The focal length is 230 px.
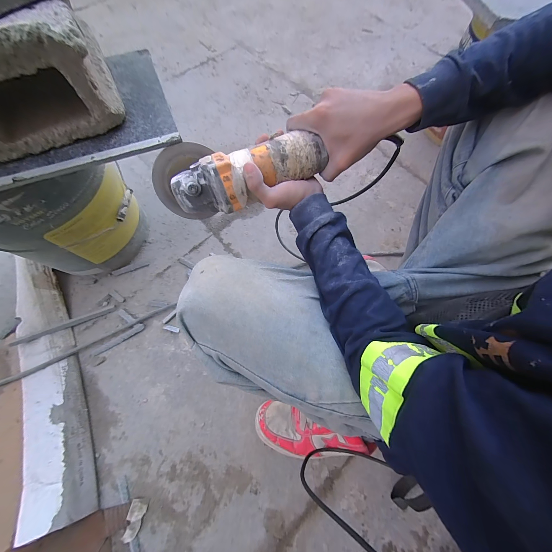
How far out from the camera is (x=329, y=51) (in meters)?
0.91

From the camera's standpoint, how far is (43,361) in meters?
0.51

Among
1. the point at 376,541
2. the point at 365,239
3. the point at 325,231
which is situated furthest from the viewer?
the point at 365,239

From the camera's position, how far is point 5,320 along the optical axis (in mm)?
551

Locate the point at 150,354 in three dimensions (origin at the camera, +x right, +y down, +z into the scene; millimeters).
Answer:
(-288, 181, 537)

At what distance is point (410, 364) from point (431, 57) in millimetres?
1424

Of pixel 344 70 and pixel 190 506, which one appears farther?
pixel 344 70

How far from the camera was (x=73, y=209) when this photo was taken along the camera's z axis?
0.41 meters

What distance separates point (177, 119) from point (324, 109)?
2.418 feet

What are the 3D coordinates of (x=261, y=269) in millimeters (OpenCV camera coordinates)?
(-18, -8, 282)

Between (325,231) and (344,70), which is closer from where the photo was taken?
(325,231)

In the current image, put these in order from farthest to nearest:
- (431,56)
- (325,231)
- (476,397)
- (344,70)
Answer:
(431,56), (344,70), (325,231), (476,397)

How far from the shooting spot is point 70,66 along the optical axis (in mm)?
239

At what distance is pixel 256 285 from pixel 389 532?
568 mm

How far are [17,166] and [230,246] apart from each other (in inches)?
15.83

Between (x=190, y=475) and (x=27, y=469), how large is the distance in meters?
0.30

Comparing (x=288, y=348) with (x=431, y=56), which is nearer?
(x=288, y=348)

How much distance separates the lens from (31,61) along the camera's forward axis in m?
0.22

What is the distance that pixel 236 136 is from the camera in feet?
2.60

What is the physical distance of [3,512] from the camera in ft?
1.42

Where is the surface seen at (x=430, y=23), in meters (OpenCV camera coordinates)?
(0.714, -1.170, 1.082)

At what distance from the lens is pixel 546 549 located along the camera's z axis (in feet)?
0.28

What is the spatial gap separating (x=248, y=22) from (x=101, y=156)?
1.19 m
